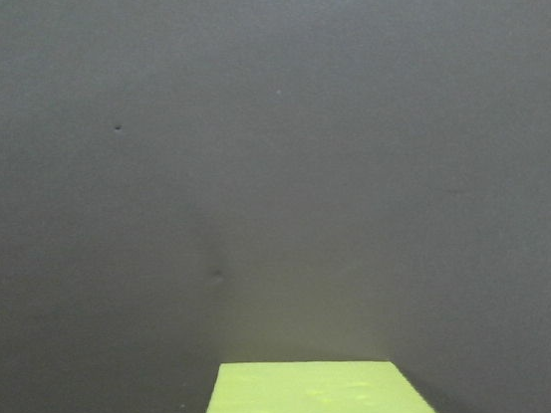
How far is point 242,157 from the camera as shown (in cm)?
17.3

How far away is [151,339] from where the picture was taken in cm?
16.9

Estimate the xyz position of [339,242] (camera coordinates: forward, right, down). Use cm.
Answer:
(17.2, 2.4, 1.3)

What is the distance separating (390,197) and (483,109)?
49mm

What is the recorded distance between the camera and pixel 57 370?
168 millimetres

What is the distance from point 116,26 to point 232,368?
0.434 feet

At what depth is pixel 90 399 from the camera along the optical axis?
0.552ft

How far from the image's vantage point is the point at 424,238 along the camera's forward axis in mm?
173

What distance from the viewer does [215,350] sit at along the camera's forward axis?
170 mm

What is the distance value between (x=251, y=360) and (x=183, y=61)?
114 millimetres

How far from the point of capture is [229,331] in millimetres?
170

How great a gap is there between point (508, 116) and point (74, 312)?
0.178 m

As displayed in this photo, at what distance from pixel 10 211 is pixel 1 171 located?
0.015m

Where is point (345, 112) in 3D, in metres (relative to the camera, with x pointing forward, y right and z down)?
(0.174, 0.026, -0.035)

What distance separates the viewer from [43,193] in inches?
6.71

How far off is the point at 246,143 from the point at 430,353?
10.4 centimetres

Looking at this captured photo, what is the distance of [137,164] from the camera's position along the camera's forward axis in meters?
0.172

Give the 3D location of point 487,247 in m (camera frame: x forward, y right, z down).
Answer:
(0.173, 0.080, 0.015)
